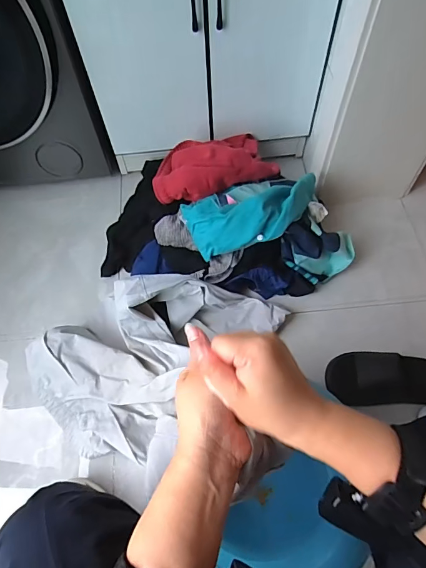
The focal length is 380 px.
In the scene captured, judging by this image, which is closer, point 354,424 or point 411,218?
point 354,424

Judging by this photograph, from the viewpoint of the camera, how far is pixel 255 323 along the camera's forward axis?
89.2 centimetres

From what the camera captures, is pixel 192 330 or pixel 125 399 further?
pixel 125 399

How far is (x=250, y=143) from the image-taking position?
3.392 ft

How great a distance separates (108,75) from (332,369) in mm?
951

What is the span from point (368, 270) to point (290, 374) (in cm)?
75.7

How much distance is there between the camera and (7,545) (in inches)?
11.37

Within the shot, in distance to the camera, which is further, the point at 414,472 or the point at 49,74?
the point at 49,74

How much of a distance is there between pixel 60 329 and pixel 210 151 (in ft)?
1.719

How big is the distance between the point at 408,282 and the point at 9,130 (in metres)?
1.106

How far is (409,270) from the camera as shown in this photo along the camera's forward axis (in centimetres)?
100.9

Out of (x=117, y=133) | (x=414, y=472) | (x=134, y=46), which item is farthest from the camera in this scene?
(x=117, y=133)

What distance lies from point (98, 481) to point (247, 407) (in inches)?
24.87

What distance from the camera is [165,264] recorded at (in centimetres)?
95.4

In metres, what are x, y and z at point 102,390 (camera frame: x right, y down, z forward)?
(-0.238, 0.229, 0.805)

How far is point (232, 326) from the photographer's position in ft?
2.987

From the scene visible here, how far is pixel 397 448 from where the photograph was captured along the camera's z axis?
0.274 metres

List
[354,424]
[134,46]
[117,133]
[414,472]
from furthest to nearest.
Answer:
[117,133]
[134,46]
[354,424]
[414,472]

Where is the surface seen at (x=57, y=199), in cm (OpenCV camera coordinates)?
(-46.3, -25.1, 114.5)

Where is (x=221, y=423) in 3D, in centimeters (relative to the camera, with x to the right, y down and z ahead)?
(0.7, 11.1, 29.8)

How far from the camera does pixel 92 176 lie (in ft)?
3.801

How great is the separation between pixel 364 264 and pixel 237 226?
0.383 m

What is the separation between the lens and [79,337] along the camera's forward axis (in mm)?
832
